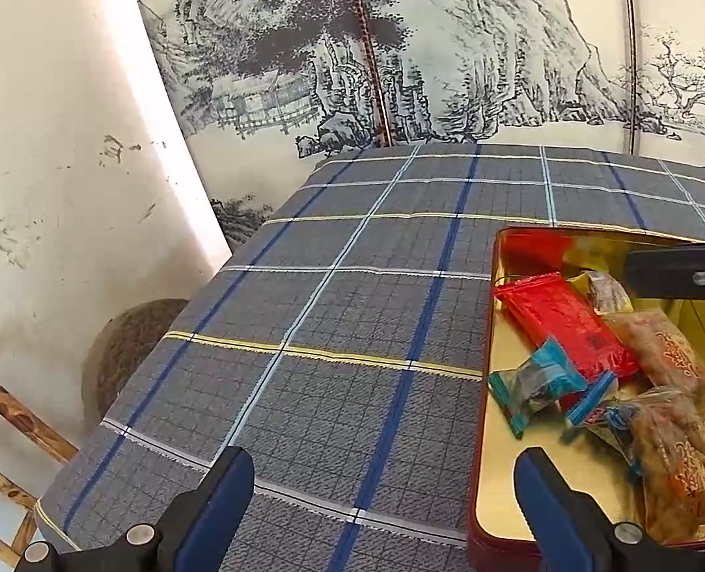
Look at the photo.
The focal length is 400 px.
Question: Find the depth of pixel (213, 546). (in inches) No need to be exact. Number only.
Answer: 3

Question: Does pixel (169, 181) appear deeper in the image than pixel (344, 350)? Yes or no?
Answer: Yes

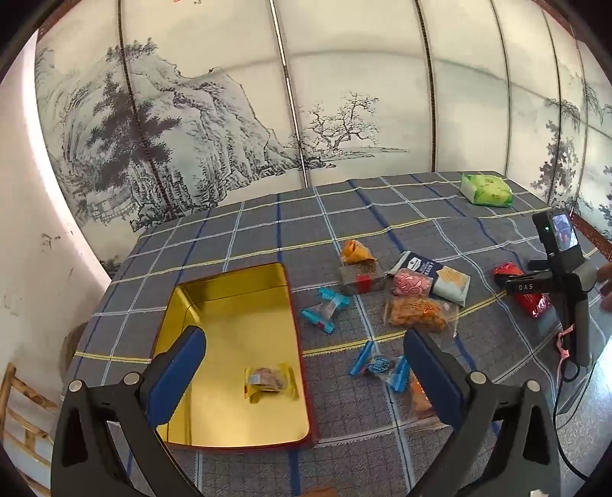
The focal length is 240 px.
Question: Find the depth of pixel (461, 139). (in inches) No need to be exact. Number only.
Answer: 27

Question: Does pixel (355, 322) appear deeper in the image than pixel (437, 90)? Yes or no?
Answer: No

